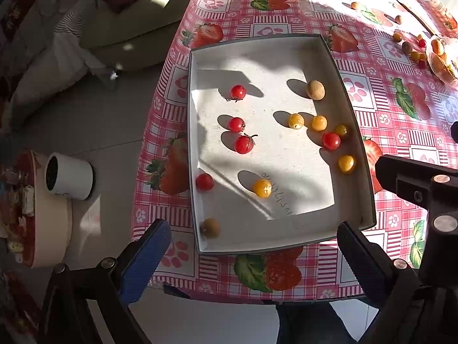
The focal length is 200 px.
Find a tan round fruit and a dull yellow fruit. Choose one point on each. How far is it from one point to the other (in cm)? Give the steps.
Tan round fruit: pixel (210, 227), depth: about 22.2 cm
Dull yellow fruit: pixel (314, 88), depth: about 24.9 cm
Gap in the image plane: about 22.1 cm
Depth gap = 24.9 - 22.2 = 2.7 cm
Straight-line distance = sqrt(gap in the image plane^2 + depth gap^2) = sqrt(22.1^2 + 2.7^2) = 22.3 cm
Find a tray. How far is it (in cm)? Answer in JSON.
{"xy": [275, 66], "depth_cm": 28.9}
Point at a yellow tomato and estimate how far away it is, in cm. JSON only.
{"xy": [262, 188], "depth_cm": 22.9}
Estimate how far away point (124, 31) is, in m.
0.63
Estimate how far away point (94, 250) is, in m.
0.81
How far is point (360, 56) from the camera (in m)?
0.29
